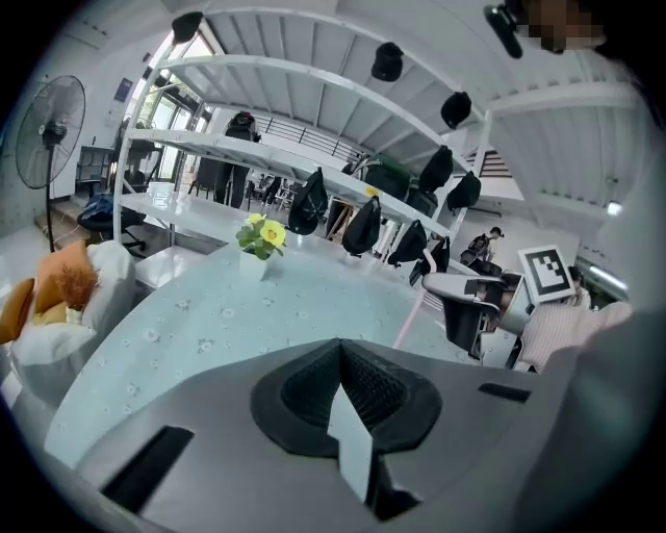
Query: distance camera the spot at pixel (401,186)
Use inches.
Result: Around 31.1 inches
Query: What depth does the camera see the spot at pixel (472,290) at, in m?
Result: Around 0.159 metres
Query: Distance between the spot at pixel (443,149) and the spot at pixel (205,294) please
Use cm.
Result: Around 102.3 centimetres
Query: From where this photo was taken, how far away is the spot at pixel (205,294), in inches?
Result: Around 9.6 inches
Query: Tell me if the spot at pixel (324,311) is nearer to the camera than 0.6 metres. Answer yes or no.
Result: Yes
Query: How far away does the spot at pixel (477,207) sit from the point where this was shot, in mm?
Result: Around 3256 millimetres
